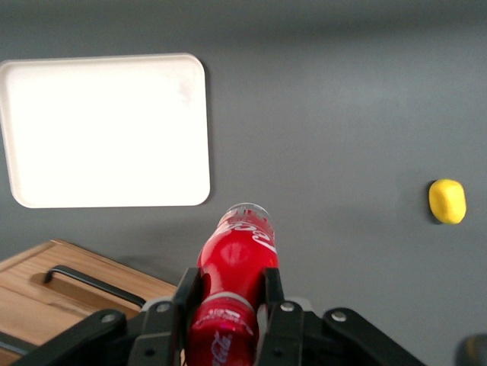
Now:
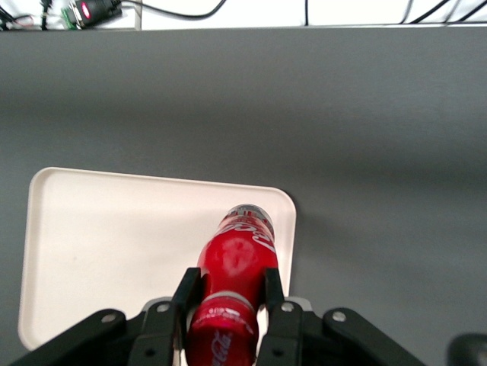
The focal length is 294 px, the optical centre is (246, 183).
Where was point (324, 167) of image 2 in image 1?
[219, 38]
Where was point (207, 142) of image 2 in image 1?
[130, 29]
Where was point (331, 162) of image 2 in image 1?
[224, 34]
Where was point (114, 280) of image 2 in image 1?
[78, 146]
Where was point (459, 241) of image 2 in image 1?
[319, 81]
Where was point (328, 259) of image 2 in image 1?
[231, 107]
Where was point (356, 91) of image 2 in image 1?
out of view
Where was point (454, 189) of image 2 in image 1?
[312, 43]
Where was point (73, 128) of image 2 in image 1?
[21, 29]
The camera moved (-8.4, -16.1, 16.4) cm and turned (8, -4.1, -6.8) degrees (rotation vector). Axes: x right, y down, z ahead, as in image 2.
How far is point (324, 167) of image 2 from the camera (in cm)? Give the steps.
Match in image 1: (219, 38)
Lens distortion: small
With the camera's turn undone = (219, 38) rotated by (-8, 4.1, 6.8) degrees = (255, 85)
Parallax in y = 85 - 167 = -82 px
Pixels from centre = 85 - 183 = -98 px
Depth = (focal length × move down - pixels from centre × move ahead) / parallax = (294 × (-16.1) - (-98) × 16.4) / (-82) = (-4733.4 - (-1607.2)) / (-82) = -3126.2 / (-82) = 38.1 cm
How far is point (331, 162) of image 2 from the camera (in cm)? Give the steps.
Match in image 1: (224, 34)
Lens distortion: small
With the camera's turn undone = (224, 34) rotated by (-8, 4.1, 6.8) degrees = (260, 82)
Parallax in y = 82 - 162 = -80 px
Pixels from centre = 82 - 183 = -101 px
Depth = (focal length × move down - pixels from centre × move ahead) / parallax = (294 × (-16.1) - (-101) × 16.4) / (-80) = (-4733.4 - (-1656.4)) / (-80) = -3077 / (-80) = 38.5 cm
